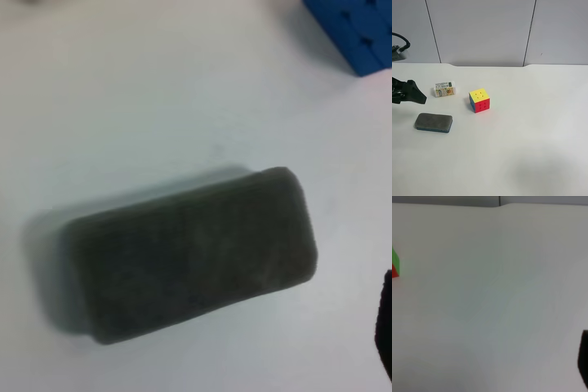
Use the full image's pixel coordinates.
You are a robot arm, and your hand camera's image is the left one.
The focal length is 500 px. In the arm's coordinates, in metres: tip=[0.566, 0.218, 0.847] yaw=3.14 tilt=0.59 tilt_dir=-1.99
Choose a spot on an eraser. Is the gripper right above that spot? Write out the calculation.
Eraser: at (189, 253)
Going straight down, the gripper lands at: (114, 291)
Offset right in the picture ≈ 0.032 m
Offset up in the picture ≈ 0.014 m
Picture right, in the arm's axes = (cos(yaw), sin(yaw)) = (cos(3.14), sin(3.14)) = (-1.000, 0.002)
Picture up, in the arm's axes = (-sin(yaw), cos(yaw)) = (-0.002, -1.000)
Move = offset right · picture right + offset up · picture up = 0.032 · (-1.000, 0.002) + 0.014 · (-0.002, -1.000) = (-0.032, -0.014) m
Goal = tip + move = (0.566, 0.218) + (-0.032, -0.014) = (0.534, 0.204) m
Length of the move = √((-0.032)² + (-0.014)²) = 0.035 m
Lined up (within 0.02 m)? 0.035 ≥ 0.02, so no
